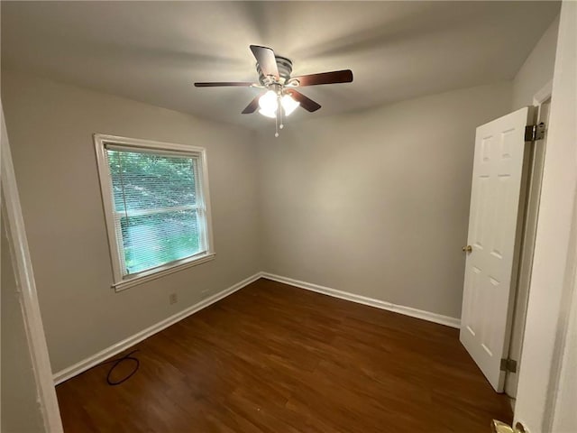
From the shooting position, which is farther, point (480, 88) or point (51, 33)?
point (480, 88)

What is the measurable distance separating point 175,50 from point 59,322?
89.4 inches

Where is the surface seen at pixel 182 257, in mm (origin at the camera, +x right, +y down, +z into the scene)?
(-1282, 497, 2824)

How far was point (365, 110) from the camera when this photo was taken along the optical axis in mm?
2682

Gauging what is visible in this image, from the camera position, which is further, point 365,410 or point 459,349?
point 459,349

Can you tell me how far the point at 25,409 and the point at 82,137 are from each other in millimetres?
2187

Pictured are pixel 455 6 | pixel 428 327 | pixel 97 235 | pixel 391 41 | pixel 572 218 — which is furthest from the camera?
pixel 428 327

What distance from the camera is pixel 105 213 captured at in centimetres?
211

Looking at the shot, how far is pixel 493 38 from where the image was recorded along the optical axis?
1.43 m

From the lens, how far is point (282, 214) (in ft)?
11.7

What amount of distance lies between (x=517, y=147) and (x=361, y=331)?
202 centimetres

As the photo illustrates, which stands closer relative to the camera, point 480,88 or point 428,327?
point 480,88

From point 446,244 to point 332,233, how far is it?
1.28 m

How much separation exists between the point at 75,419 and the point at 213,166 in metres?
2.52

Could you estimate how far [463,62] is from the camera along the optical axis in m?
1.72

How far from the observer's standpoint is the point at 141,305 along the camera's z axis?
7.87 feet

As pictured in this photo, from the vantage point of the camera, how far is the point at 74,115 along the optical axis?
1.90 metres

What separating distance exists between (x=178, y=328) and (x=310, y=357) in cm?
147

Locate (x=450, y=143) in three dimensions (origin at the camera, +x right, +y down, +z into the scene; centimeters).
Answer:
(158, -71, 228)

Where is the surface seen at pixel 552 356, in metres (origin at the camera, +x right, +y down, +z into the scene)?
(0.54, 0.29, 0.48)

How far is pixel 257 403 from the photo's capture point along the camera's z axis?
5.46 feet

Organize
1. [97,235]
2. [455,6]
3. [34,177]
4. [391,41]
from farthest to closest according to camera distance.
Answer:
1. [97,235]
2. [34,177]
3. [391,41]
4. [455,6]

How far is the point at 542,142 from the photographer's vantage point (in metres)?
1.38
